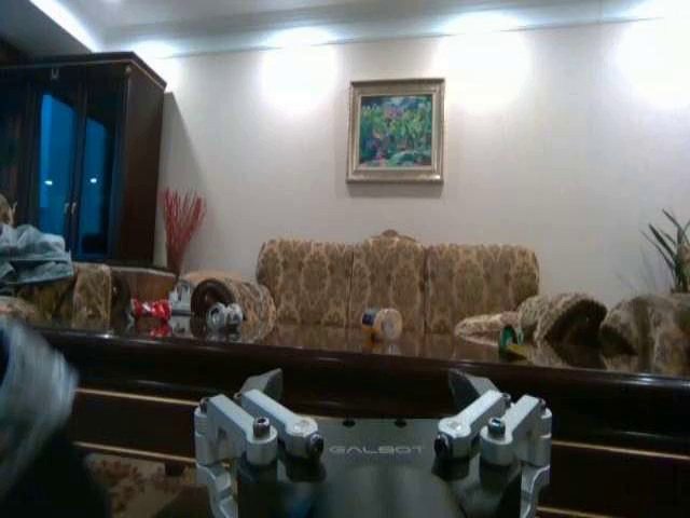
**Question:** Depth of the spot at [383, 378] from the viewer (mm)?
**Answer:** 638 millimeters

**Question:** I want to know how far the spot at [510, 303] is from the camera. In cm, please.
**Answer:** 221.7 centimeters

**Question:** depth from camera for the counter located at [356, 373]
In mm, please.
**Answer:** 648 millimeters

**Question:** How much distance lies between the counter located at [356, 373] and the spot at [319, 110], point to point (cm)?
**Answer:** 257.7 centimeters

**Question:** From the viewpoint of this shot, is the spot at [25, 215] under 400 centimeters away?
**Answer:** yes

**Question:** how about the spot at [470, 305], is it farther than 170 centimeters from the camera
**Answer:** yes

